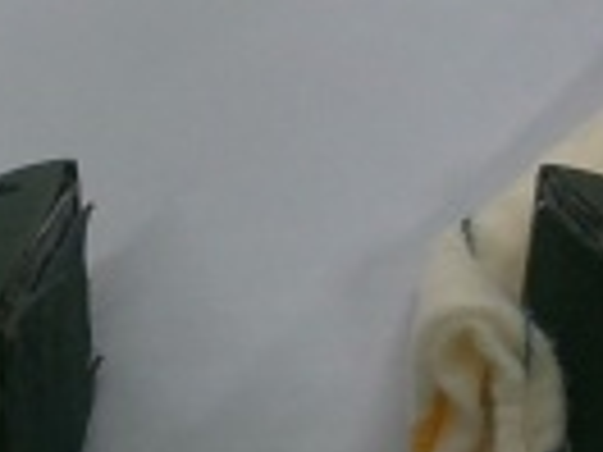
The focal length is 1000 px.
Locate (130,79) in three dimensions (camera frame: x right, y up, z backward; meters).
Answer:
(-0.022, 0.018, -0.126)

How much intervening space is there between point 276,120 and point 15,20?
3.7 cm

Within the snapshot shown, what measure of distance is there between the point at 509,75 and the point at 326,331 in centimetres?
4.5

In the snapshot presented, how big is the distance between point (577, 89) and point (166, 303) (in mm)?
61

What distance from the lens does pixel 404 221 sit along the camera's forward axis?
12.0 centimetres

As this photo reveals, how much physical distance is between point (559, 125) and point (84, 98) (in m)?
0.06

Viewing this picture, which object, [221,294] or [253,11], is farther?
[253,11]

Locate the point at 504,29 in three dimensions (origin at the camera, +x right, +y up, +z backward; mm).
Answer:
(27, 26, -136)

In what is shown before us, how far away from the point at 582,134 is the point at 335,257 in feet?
0.10

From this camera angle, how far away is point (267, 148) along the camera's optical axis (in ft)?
0.40

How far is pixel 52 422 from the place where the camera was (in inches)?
3.20

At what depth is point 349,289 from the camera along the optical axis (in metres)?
0.11

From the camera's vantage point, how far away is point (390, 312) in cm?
11.3

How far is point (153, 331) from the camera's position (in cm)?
10.9

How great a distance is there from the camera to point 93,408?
0.10 m

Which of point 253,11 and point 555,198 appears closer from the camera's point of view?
point 555,198

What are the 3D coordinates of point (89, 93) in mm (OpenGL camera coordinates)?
(-27, 17, -124)

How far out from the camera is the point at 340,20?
134mm

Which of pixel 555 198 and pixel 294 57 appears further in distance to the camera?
pixel 294 57

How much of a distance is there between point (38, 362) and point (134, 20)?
0.07 m

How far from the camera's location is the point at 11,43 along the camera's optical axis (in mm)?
127
